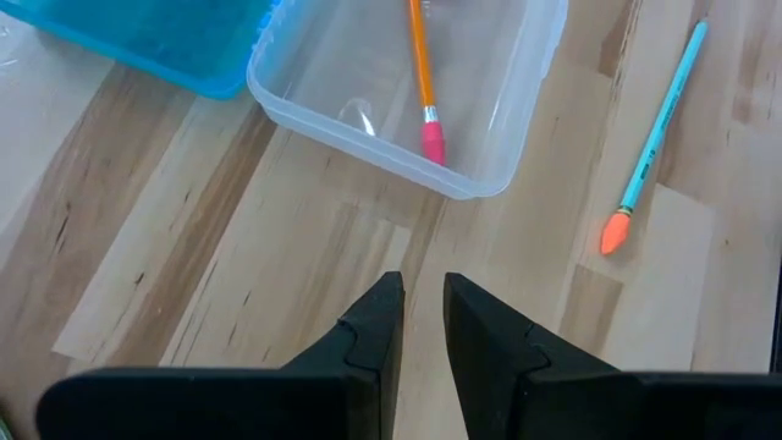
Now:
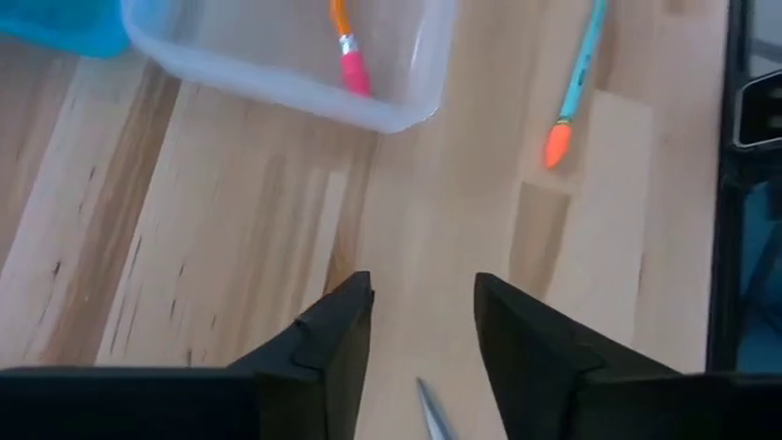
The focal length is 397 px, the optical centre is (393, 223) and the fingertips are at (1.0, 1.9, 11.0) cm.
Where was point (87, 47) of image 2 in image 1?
[205, 88]
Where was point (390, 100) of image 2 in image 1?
[461, 171]
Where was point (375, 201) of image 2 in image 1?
[435, 259]
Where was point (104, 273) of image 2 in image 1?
[179, 289]
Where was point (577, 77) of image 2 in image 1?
[640, 171]
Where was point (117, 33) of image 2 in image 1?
[233, 80]
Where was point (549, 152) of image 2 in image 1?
[606, 239]
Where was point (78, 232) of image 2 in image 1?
[165, 248]
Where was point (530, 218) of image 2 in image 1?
[581, 299]
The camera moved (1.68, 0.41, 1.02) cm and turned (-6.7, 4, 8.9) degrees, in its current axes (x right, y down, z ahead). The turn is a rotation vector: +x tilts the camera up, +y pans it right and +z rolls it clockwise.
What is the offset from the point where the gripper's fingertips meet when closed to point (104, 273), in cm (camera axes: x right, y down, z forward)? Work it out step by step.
In image 1: (179, 289)
Lens distortion: small
Without the rotation = (179, 289) rotated by (6.7, -4, -8.9) degrees = (156, 279)
Parallax in x = 156 - 104 = 52 px
Pixels from centre = 156 - 393 = -237 px
Depth = (focal length · move right - pixels from centre · move ahead) / parallax = (397 · 1.68 - (-237) · 1.02) / 52 = (666.96 - (-241.74)) / 52 = 908.7 / 52 = 17.5 cm
Right of the camera ≈ -12.9 cm
Down from the camera ≈ 2.2 cm
Offset = (right, down, depth) - fingertips = (-12.9, 2.2, 17.5) - (1.0, 1.9, 11.0) = (-13.9, 0.3, 6.5) cm
Between the fingers? no
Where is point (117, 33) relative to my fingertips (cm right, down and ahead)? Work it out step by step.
In image 1: (233, 80)
Lens distortion: small
Without the rotation = (233, 80) rotated by (6.7, -4, -8.9) degrees = (165, 51)
Parallax in x = 165 - 117 = 48 px
Pixels from centre = 165 - 393 = -228 px
Depth = (focal length · move right - pixels from centre · move ahead) / parallax = (397 · 1.68 - (-228) · 1.02) / 48 = (666.96 - (-232.56)) / 48 = 899.52 / 48 = 18.7 cm
Right of the camera ≈ -13.2 cm
Down from the camera ≈ -9.1 cm
Offset = (right, down, depth) - fingertips = (-13.2, -9.1, 18.7) - (1.0, 1.9, 11.0) = (-14.2, -11.0, 7.7) cm
Between the fingers? no
